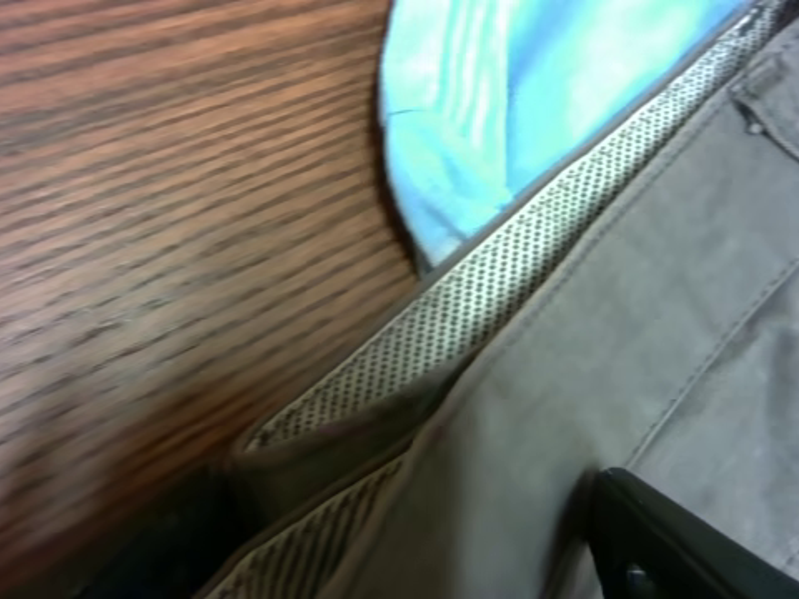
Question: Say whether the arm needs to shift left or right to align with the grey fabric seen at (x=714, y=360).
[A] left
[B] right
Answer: [B]

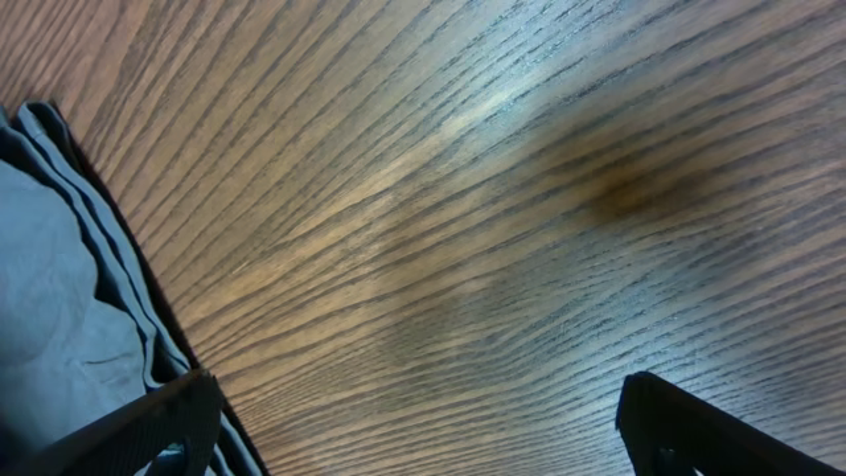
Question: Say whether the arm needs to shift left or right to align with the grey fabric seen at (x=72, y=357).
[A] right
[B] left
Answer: [B]

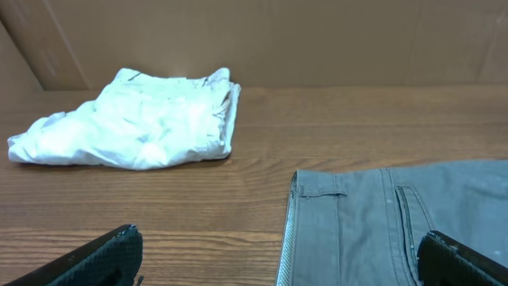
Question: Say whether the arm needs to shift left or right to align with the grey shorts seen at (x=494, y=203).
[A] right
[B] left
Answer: [A]

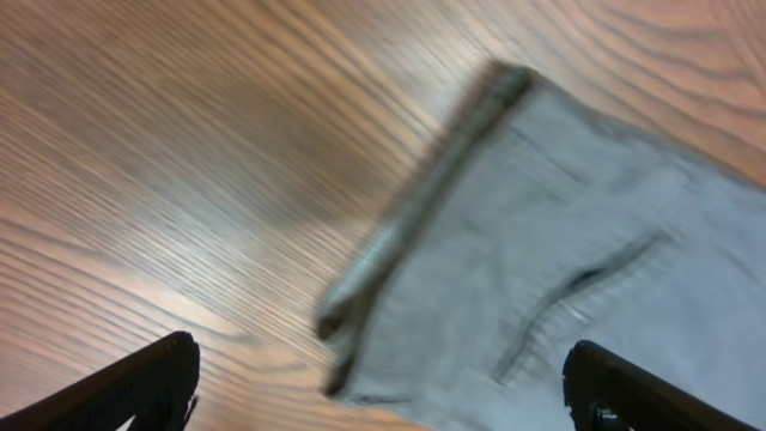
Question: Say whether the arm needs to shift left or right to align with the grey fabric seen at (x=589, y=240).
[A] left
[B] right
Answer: [B]

